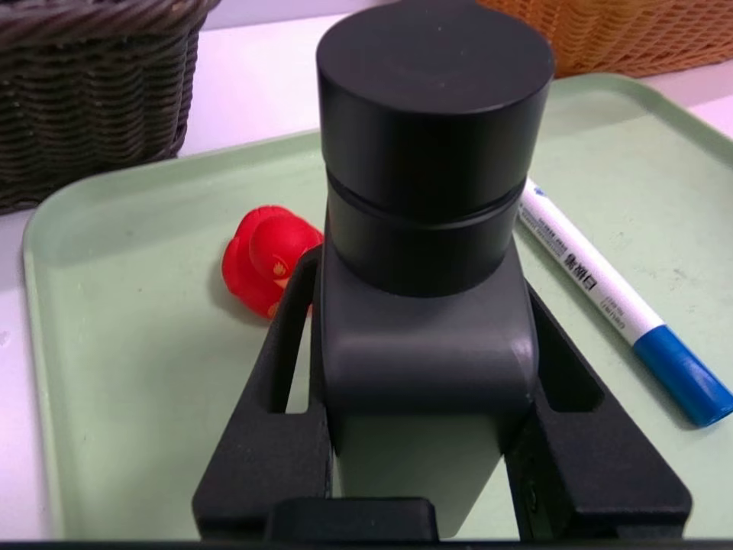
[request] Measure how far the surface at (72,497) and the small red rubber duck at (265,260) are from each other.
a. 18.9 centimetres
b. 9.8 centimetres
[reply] b
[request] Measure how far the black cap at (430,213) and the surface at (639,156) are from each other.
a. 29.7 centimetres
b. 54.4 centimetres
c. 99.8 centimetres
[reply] a
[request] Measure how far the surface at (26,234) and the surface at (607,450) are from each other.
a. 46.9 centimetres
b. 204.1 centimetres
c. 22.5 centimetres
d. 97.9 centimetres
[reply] c
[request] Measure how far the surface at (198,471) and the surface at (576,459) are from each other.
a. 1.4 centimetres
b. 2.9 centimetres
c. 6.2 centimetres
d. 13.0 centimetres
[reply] d
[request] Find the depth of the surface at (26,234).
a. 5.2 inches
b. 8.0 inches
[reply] b
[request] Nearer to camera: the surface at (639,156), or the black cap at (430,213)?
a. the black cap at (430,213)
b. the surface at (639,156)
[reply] a
